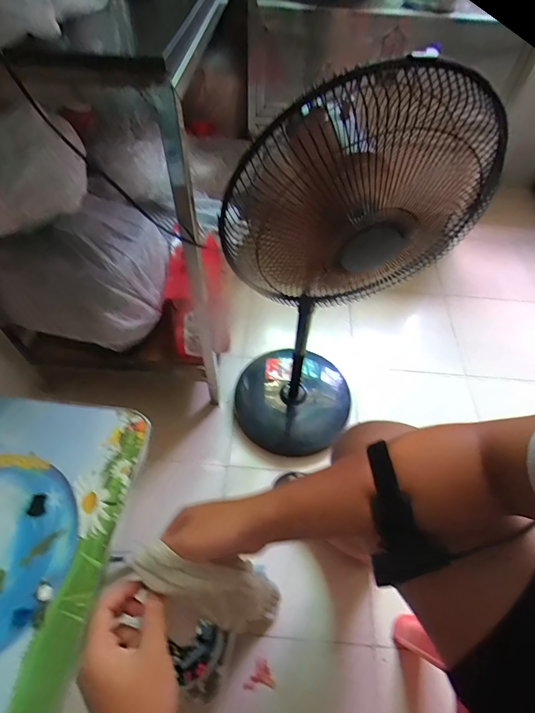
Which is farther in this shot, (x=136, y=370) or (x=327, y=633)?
(x=136, y=370)

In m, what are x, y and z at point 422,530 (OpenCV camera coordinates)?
(0.146, 0.164, 0.362)

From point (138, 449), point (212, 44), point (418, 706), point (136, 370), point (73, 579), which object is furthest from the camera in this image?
point (212, 44)

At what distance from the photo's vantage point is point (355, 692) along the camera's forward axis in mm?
732

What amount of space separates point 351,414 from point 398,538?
0.749 metres

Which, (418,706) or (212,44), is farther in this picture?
(212,44)

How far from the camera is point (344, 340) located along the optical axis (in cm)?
140.3

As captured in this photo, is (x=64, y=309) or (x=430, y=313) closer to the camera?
(x=64, y=309)

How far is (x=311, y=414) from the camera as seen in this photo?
1.038 metres

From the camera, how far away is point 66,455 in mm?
470

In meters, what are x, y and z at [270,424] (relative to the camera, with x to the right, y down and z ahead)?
(0.010, 0.187, 1.050)

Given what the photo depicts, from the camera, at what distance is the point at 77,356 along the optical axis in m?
0.997

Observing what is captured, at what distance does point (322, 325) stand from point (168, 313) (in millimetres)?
579

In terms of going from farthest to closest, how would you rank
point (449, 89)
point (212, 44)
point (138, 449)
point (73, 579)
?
point (212, 44) > point (138, 449) > point (73, 579) > point (449, 89)

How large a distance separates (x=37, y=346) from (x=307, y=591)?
85.4 cm

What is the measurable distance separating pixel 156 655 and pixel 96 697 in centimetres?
5.1

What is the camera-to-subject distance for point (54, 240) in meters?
0.769

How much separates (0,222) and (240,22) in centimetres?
97.9

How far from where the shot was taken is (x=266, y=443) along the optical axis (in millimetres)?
1026

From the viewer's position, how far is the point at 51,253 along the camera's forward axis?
75.2cm

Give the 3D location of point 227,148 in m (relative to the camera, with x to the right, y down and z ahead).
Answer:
(-0.146, -0.751, 1.386)

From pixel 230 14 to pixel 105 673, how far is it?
59.78 inches

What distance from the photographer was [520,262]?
1.620 metres
